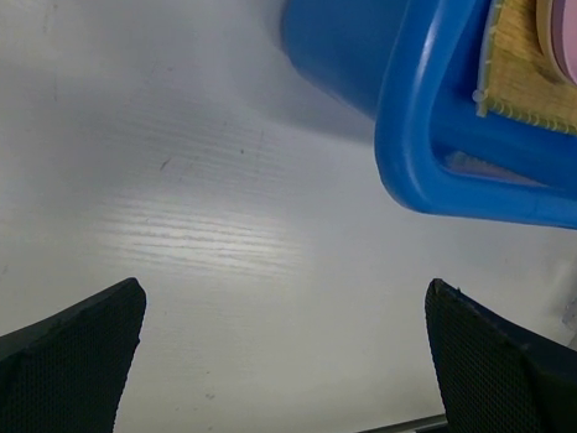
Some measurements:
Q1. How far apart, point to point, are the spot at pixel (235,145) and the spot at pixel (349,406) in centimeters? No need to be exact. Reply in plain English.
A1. The estimated distance from the spot at pixel (349,406) to the spot at pixel (235,145) is 35 cm.

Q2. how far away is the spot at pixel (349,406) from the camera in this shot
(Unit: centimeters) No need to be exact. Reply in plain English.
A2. From where the picture was taken, the spot at pixel (349,406) is about 53 cm away.

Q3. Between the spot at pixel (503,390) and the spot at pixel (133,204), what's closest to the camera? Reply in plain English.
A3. When the spot at pixel (503,390) and the spot at pixel (133,204) are compared by distance to the camera, the closer is the spot at pixel (503,390).

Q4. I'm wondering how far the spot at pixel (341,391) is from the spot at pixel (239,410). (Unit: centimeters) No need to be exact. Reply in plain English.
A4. The distance separating the spot at pixel (239,410) and the spot at pixel (341,391) is roughly 12 cm.

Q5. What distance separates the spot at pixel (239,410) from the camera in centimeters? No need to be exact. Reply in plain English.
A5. The spot at pixel (239,410) appears at a camera distance of 43 cm.

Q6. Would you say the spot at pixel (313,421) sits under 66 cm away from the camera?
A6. Yes.

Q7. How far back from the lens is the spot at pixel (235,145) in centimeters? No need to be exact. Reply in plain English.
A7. Relative to the camera, the spot at pixel (235,145) sits at a depth of 30 cm.

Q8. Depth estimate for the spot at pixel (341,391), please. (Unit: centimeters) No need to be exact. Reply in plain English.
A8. From the lens, the spot at pixel (341,391) is about 50 cm away.

